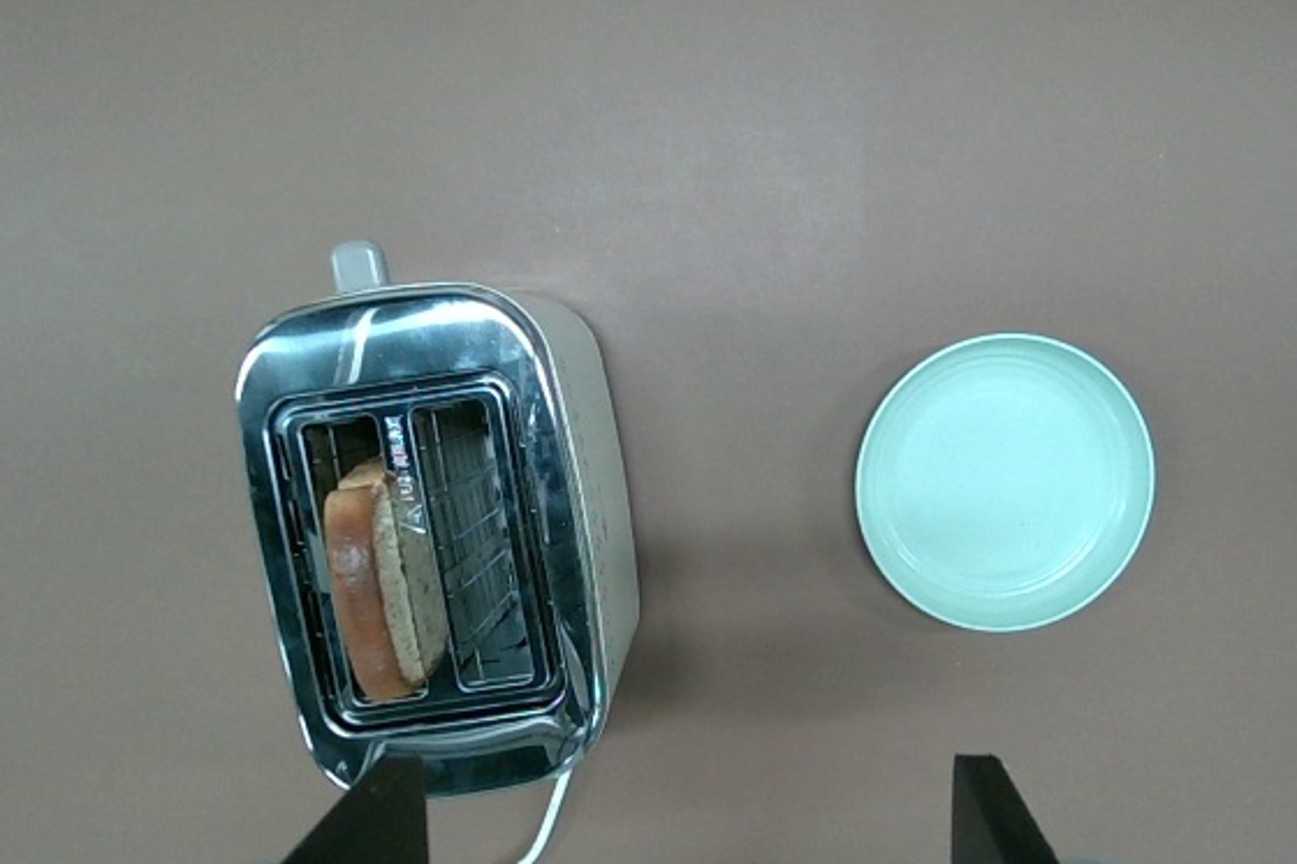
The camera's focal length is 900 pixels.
Swinging the camera right or left: which one points it more away from the pale mint-green plate at column 1006, row 459?
1. left
2. right
1
Does the pale mint-green plate at column 1006, row 459 come after or before the image centre in a right-to-left scan?
1. before
2. after
1
